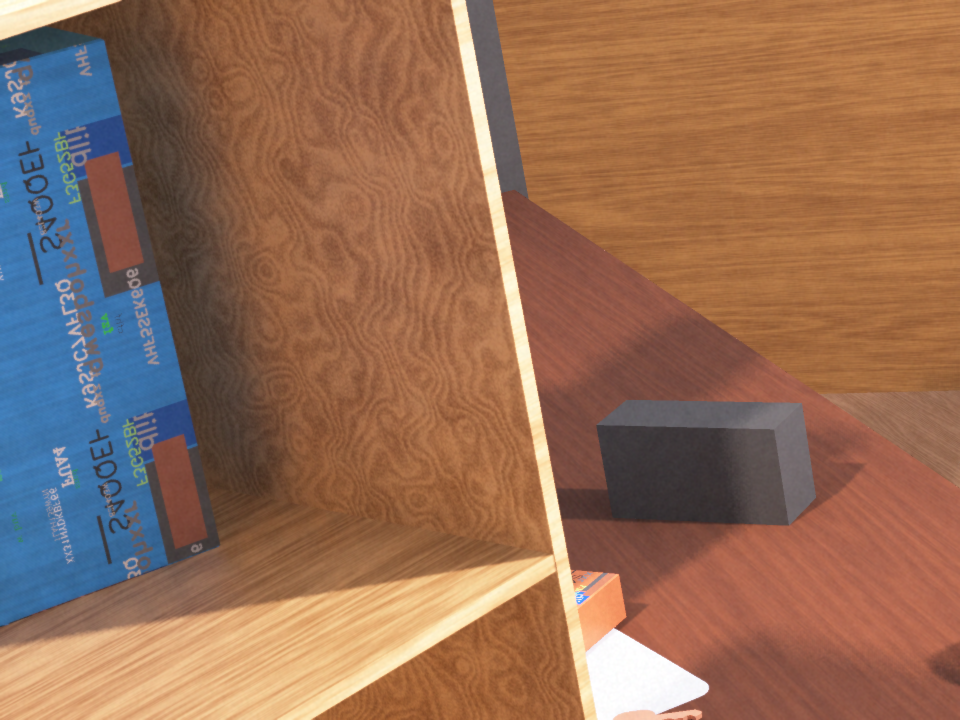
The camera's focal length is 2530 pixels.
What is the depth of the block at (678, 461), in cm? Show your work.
True size: about 12.6 cm
Edges: (602, 460), (810, 464)
Apparent size = sqrt((810 - 602)^2 + (464 - 460)^2) = 208 px
Distance from the camera = focal length * true size / apparent size = 2530 * 12.6 / 208 = 153.3 cm
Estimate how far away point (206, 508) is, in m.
0.941
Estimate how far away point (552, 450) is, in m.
1.685
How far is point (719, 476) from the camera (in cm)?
150.4
